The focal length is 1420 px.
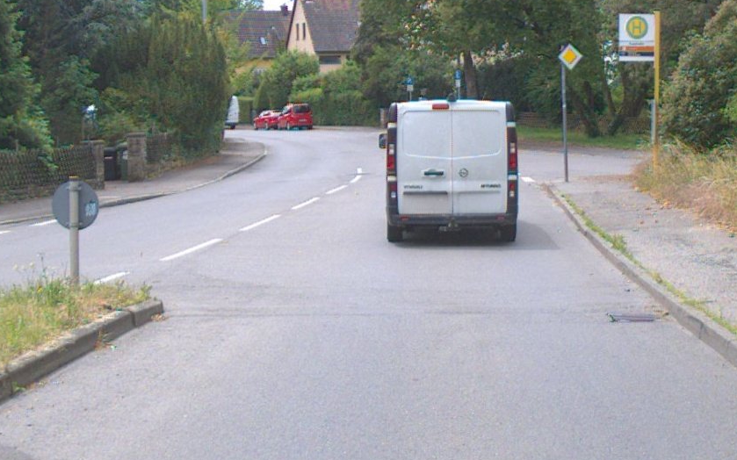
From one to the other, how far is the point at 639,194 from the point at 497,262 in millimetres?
10509

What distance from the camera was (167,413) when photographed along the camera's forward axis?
8020mm

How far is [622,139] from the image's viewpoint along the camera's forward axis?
2238 inches

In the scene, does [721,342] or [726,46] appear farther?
[726,46]

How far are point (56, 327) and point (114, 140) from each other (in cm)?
3474

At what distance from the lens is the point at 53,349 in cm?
952

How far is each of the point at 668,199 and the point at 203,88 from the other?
2509cm

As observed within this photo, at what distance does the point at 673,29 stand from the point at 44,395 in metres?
26.1

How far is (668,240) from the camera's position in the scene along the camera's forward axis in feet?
58.4

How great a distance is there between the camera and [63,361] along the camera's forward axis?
9.70 metres

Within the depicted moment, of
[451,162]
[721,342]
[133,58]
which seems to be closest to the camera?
[721,342]

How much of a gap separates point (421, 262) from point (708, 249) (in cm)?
336

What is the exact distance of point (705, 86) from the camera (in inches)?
1134

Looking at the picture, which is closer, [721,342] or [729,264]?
[721,342]

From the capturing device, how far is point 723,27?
2993 cm

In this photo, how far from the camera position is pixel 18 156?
31964 millimetres

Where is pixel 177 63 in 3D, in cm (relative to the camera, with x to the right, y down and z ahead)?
(-615, -514, 4610)

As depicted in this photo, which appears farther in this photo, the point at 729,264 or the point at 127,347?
the point at 729,264

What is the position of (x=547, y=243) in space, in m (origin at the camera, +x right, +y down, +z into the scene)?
(2.42, 0.18, 19.10)

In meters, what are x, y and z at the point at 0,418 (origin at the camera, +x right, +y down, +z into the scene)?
(-2.00, 0.97, 8.01)

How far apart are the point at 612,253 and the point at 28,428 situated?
1100 cm

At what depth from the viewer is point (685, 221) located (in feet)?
66.4

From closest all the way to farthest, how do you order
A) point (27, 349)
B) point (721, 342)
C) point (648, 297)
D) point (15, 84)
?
point (27, 349) → point (721, 342) → point (648, 297) → point (15, 84)
